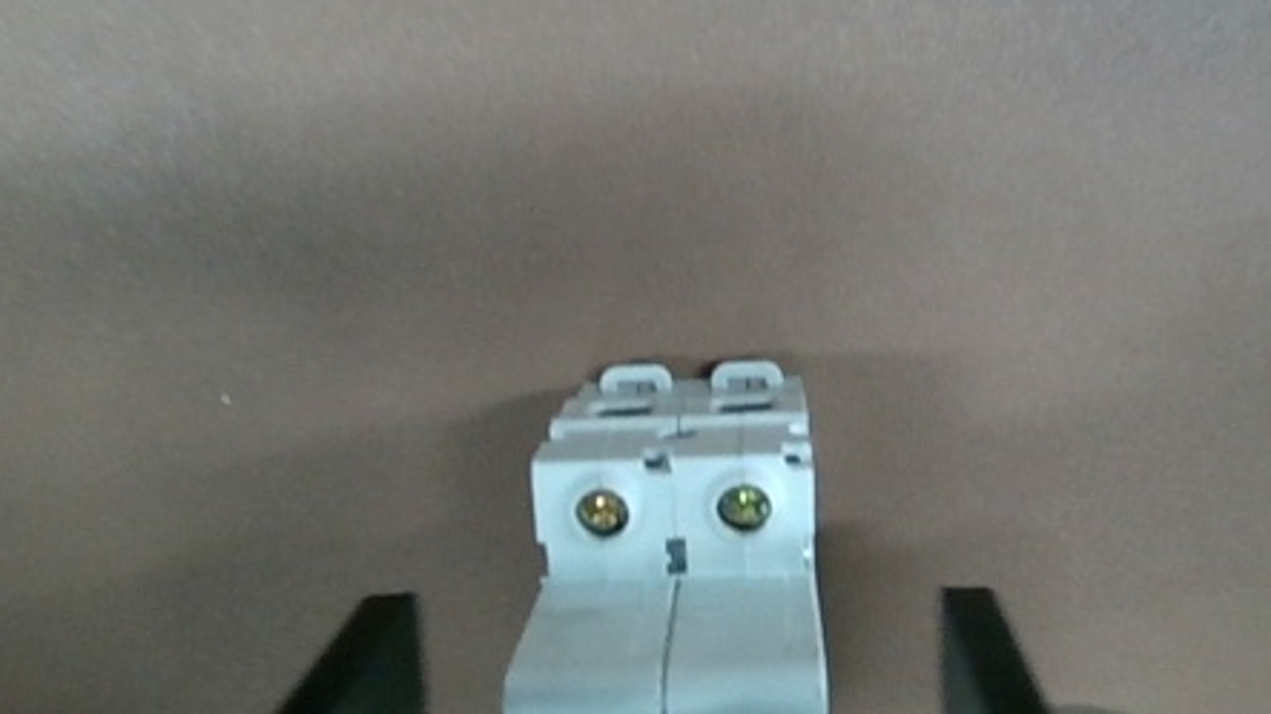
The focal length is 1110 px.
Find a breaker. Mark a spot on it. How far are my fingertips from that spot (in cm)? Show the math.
Where the fingertips would meet: at (679, 629), depth ≈ 16.4 cm
Breaker: at (667, 686), depth ≈ 12.0 cm
Forward = object depth - fingertip depth = 12.0 - 16.4 = -4.4 cm
Right of the fingertips ≈ 0.2 cm
Down from the fingertips ≈ -1.0 cm
Total distance = √(forward² + right² + down²) = √((-4.4)² + 0.2² + (-1.0)²) = 4.5 cm
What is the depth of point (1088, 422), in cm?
18.0
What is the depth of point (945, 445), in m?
0.180
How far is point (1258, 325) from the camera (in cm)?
17.7
